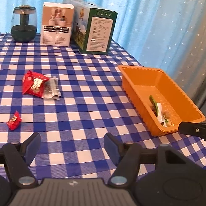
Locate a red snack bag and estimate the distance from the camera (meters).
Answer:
(33, 84), 0.376 meters

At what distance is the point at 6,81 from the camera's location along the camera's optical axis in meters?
0.395

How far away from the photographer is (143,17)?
2.888 ft

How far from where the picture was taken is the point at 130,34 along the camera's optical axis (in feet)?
3.208

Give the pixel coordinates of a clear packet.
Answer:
(53, 89)

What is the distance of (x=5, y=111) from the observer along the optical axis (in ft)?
1.051

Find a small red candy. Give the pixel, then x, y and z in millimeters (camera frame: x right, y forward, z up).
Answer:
(14, 121), at (-182, 288, -40)

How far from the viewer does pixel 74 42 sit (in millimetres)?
712

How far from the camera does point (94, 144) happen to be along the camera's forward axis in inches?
13.15

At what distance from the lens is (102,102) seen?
0.445 meters

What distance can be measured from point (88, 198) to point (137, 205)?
0.77 inches

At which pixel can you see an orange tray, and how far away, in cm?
(140,75), 54.8 cm

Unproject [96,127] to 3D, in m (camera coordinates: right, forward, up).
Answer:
(-0.015, 0.372, -0.058)

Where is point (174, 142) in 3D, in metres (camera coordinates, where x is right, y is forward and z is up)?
(0.205, 0.402, -0.109)

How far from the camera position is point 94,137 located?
0.347m

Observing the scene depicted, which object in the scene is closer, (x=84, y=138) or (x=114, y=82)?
(x=84, y=138)

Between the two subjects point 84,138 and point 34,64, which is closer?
point 84,138

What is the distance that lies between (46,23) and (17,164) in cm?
65.6

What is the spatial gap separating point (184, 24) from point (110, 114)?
3.176 feet

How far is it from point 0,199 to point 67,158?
26.3cm

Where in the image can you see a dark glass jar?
(24, 24)

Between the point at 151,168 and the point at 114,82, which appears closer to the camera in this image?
the point at 151,168

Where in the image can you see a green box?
(94, 27)
